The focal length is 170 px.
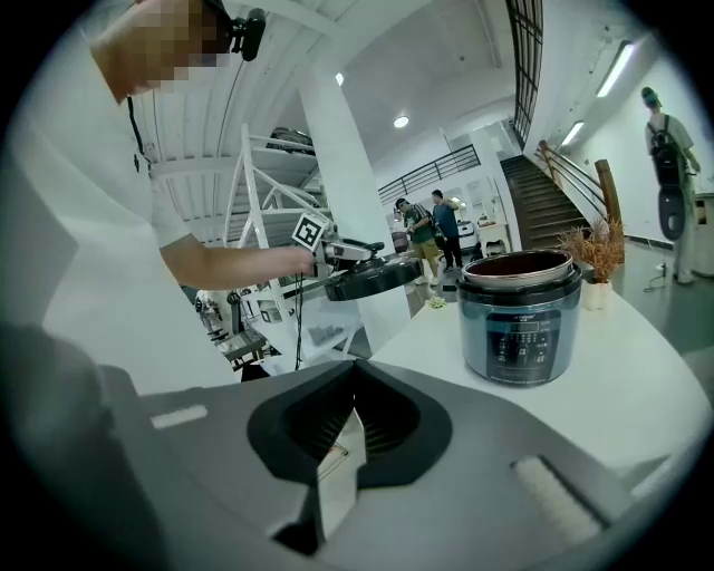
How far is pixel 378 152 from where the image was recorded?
6119mm

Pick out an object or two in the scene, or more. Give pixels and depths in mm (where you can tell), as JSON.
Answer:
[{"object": "cooker", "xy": [522, 317]}, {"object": "lid", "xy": [374, 277], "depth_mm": 299}]

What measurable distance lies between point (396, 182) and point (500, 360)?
7508mm

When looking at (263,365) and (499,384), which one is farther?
(263,365)

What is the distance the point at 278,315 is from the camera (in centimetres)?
174.5

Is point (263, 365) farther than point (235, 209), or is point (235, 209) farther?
point (235, 209)

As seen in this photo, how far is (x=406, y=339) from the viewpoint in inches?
21.32

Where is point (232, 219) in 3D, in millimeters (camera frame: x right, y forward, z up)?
(-1315, 1467, 647)

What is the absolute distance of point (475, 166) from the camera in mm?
4451

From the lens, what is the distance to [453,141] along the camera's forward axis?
459.6 centimetres

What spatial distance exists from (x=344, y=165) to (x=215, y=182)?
265.4cm

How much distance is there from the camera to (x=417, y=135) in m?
5.160

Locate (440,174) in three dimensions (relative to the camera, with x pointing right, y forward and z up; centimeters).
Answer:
(302.7, 530.9, 396.1)

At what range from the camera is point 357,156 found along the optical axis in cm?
93.3

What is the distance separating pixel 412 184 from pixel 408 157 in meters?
1.097

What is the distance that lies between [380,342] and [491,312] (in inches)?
35.03

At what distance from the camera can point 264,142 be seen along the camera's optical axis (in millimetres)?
772
